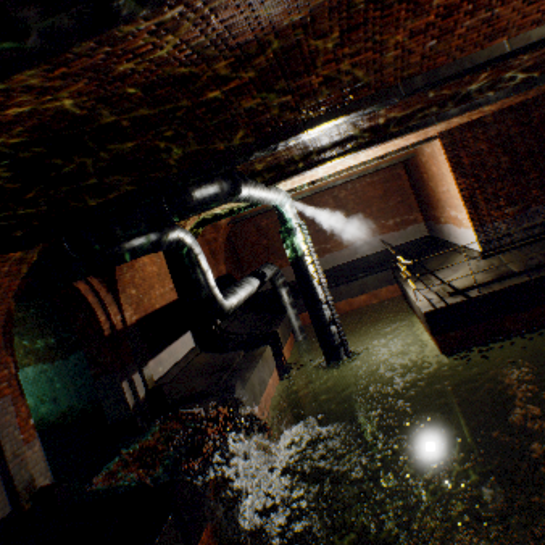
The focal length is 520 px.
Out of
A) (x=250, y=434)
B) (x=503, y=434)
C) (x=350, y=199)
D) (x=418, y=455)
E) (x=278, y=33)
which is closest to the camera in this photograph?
(x=278, y=33)

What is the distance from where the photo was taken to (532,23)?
5.77m

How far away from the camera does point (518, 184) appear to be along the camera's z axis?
15433 millimetres

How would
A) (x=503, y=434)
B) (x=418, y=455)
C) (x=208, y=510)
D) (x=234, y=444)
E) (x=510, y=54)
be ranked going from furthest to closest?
1. (x=418, y=455)
2. (x=503, y=434)
3. (x=234, y=444)
4. (x=208, y=510)
5. (x=510, y=54)

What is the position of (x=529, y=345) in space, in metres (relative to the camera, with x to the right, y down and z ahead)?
(6.45, 1.77, 13.79)

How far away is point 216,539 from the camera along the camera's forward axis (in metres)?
8.87

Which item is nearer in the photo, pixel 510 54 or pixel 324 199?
pixel 510 54

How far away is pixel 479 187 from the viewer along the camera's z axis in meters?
15.6

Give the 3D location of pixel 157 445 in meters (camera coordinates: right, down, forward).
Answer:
(-2.47, 3.60, 11.15)

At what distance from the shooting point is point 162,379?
13.6 metres

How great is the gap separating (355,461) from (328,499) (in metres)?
2.57

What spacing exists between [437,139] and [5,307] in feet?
42.0

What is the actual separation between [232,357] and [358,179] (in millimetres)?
13266

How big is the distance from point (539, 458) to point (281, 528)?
6762 millimetres

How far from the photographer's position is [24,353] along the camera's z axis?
12.9 m

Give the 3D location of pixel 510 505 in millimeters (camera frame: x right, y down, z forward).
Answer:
(5624, 5480, 13382)

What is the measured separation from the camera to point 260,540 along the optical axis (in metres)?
11.2

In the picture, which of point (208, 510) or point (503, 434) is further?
point (503, 434)

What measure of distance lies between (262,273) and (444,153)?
696 centimetres

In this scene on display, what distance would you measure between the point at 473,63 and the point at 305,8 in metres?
3.08

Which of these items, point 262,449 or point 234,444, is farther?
point 262,449

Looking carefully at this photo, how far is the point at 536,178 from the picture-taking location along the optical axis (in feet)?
50.4

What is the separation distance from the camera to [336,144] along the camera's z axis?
35.1ft
